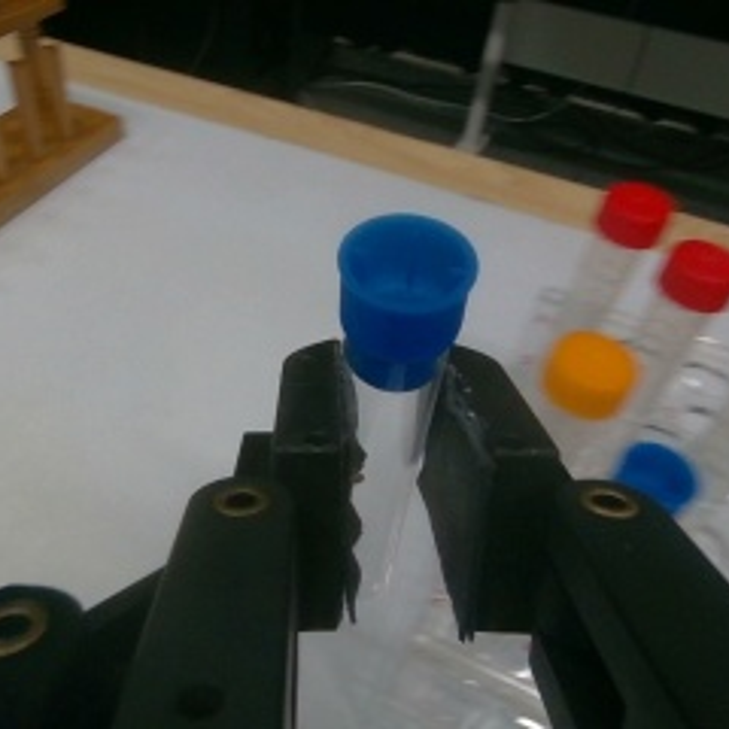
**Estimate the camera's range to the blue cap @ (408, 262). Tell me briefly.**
Somewhere near 7.0 cm.

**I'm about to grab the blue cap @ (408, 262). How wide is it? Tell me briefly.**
1.3 cm or so.

